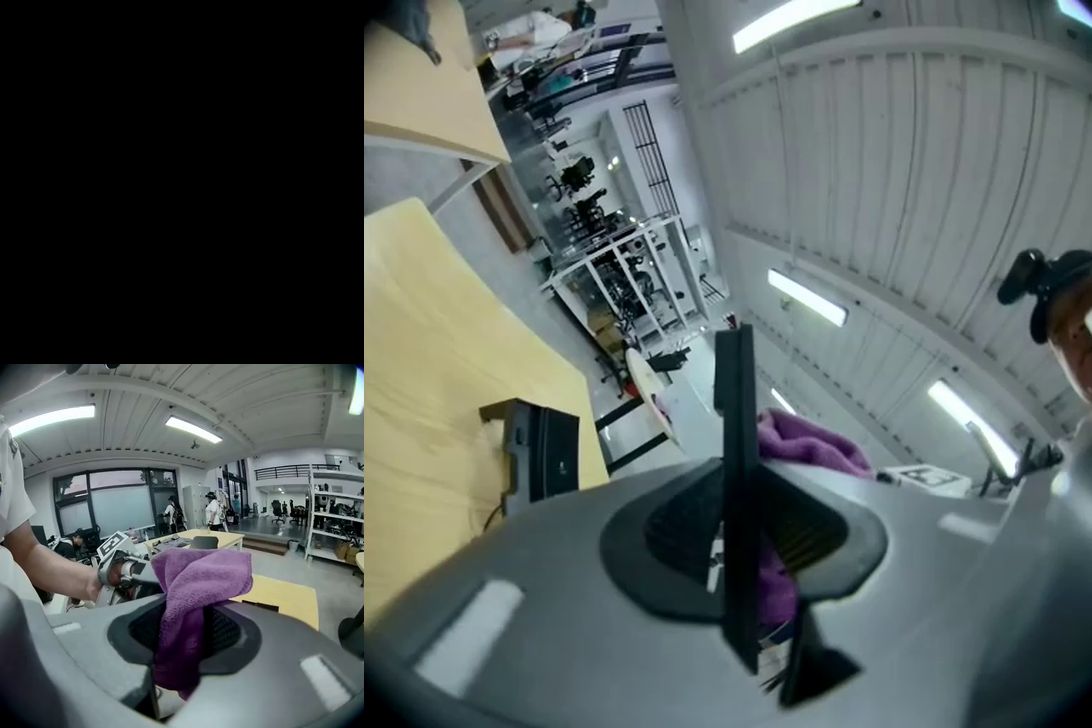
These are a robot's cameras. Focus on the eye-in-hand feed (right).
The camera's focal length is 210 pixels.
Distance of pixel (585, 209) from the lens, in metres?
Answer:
3.917 m
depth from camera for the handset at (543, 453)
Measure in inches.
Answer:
8.5 in
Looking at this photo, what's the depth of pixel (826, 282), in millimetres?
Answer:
2273 mm
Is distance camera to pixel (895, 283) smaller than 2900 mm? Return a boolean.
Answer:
true
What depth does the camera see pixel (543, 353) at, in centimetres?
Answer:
43.4 cm
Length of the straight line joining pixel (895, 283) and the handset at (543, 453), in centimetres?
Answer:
231.4 cm
